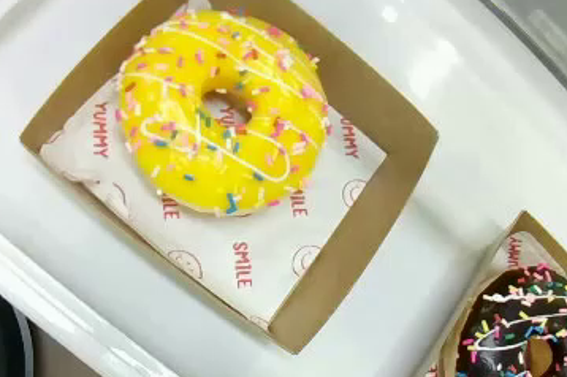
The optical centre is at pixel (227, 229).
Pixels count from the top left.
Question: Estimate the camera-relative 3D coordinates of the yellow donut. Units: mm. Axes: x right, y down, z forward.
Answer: [-4, -24, 225]

